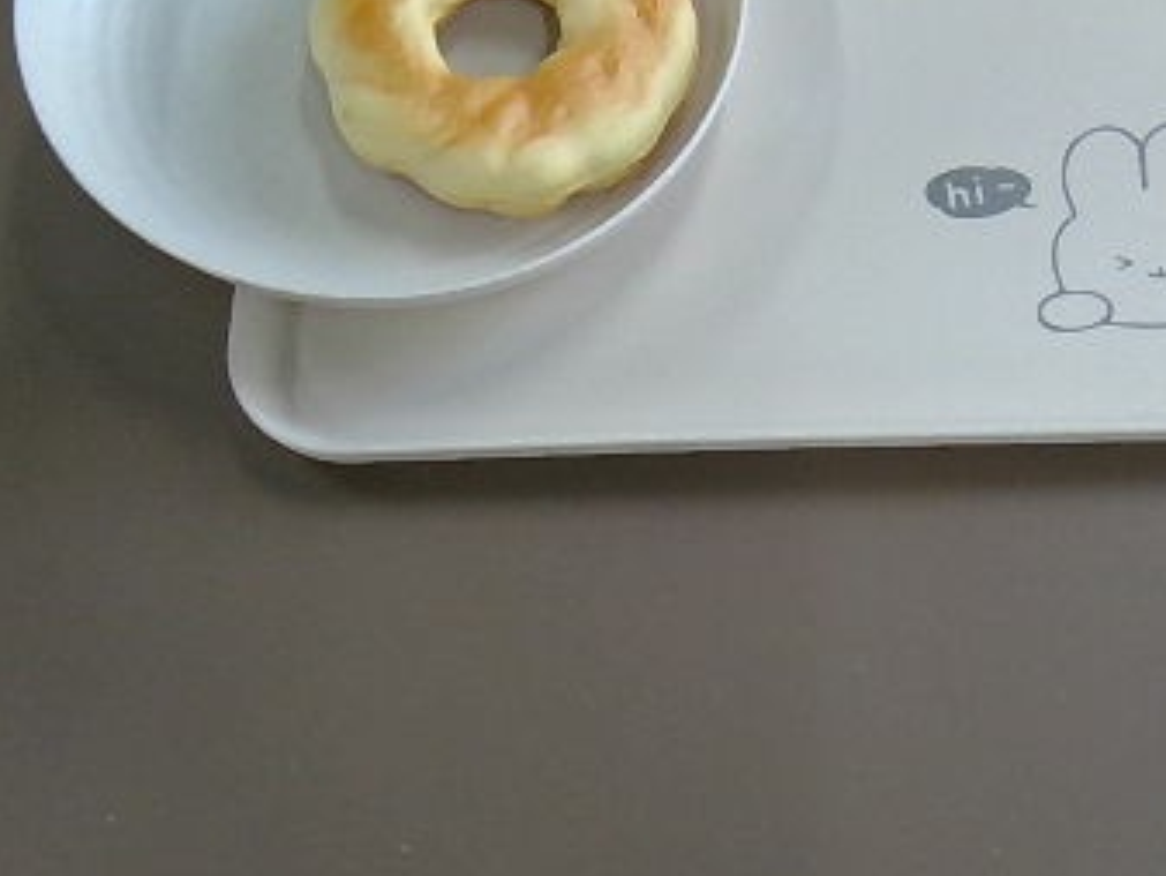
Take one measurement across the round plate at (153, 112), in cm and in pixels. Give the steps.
Physical size: about 19.2 cm
Edge pixels: (19, 50), (735, 50)
Size in pixels = 735 - 19 = 716 px
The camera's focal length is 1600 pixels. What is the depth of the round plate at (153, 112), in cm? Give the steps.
Distance = focal length * physical size / size in pixels = 1600 * 19.2 / 716 = 42.9 cm
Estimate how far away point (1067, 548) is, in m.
0.405
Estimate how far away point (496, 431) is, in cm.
42.7
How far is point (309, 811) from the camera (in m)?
0.402
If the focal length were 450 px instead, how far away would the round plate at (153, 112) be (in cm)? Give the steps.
Distance = focal length * physical size / size in pixels = 450 * 19.2 / 716 = 12.1 cm
